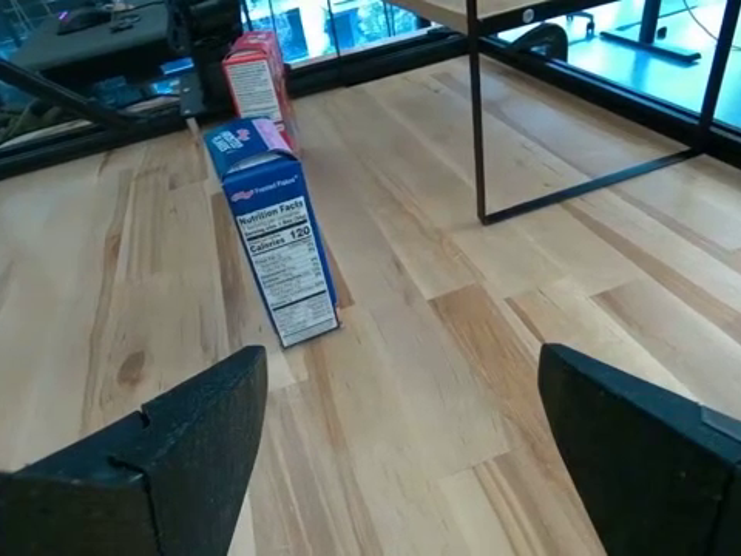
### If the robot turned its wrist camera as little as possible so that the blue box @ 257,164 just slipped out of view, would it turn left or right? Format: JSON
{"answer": "right"}

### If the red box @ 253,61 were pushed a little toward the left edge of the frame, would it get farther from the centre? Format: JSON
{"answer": "yes"}

